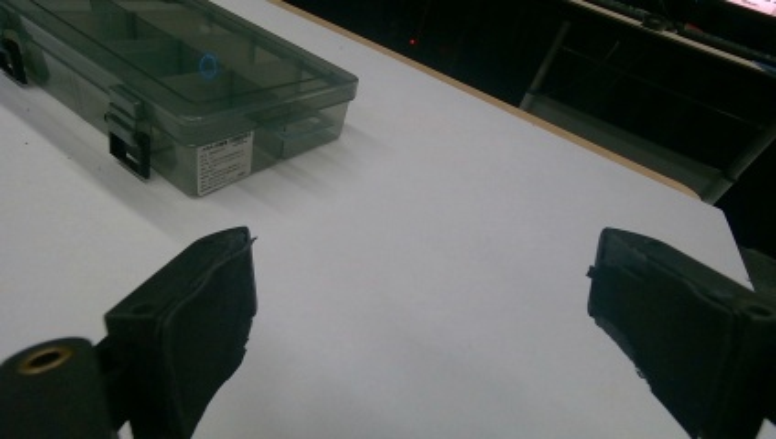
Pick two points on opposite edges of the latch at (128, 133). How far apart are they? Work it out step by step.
Physical size ≈ 4.1 cm
Opposite edges: (123, 89), (133, 171)
Size in the image = √((133 − 123)² + (171 − 89)²) = 83 px
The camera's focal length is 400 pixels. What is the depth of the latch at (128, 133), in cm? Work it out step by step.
Depth = focal length × physical size ÷ size in the image = 400 × 4.1 ÷ 83 = 19.8 cm
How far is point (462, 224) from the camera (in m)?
0.25
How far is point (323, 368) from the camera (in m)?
0.15
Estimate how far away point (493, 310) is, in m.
0.20
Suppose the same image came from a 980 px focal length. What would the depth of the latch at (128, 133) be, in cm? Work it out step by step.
Depth = focal length × physical size ÷ size in the image = 980 × 4.1 ÷ 83 = 48.4 cm
